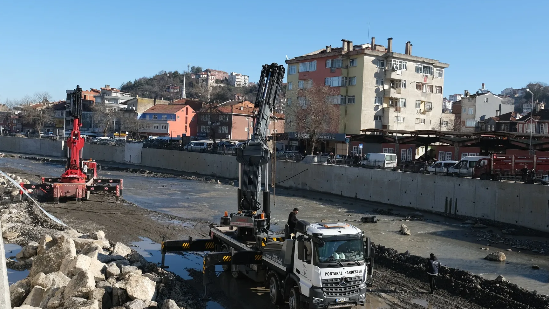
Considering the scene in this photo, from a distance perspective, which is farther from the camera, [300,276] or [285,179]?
[285,179]

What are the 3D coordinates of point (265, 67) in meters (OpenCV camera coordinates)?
(-0.31, -2.94, 16.75)

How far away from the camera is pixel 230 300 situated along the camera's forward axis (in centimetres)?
1361

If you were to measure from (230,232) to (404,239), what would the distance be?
466 inches

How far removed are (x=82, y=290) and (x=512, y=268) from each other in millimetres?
16034

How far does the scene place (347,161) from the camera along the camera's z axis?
43972 millimetres

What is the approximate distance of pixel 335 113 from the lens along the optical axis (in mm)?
62205

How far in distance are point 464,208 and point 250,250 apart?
2253 centimetres

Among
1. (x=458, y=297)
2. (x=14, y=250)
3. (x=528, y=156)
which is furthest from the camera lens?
(x=528, y=156)

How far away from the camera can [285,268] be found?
485 inches

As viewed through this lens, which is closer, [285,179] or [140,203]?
[140,203]

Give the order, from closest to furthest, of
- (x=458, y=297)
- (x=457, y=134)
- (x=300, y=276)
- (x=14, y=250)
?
(x=300, y=276), (x=458, y=297), (x=14, y=250), (x=457, y=134)

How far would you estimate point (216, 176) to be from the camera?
5707 cm

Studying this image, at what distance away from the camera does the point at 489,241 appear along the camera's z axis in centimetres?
2477

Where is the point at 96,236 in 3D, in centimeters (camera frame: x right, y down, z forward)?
(-639, 294, 1796)

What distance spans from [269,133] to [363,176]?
3391cm

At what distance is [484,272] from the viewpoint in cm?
1819

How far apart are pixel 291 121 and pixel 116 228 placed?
43.7 m

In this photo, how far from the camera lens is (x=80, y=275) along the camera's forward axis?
37.8 feet

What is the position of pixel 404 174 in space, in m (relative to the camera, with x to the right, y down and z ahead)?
(9.90, 1.48, 37.09)

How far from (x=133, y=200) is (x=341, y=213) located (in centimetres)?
1529

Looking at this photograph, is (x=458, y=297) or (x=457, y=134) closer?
(x=458, y=297)

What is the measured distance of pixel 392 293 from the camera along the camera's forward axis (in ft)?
47.4
